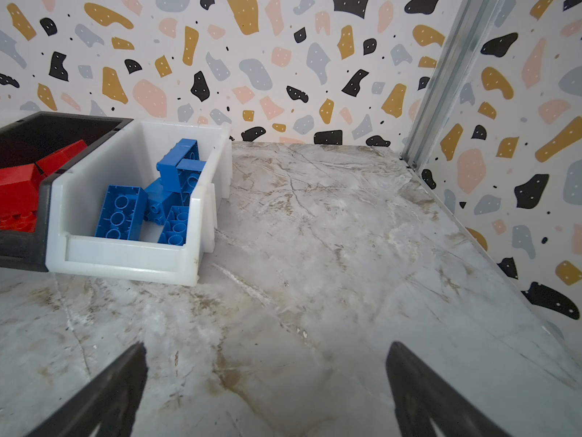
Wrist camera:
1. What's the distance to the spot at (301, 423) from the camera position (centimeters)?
Approximately 15.7 centimeters.
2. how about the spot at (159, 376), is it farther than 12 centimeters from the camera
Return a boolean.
True
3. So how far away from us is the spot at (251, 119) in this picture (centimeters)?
Approximately 45.4 centimeters.
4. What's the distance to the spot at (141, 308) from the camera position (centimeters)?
Approximately 19.5 centimeters.
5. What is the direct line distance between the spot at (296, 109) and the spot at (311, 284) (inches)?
Approximately 12.9 inches.
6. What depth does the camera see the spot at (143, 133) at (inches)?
Approximately 11.2 inches.
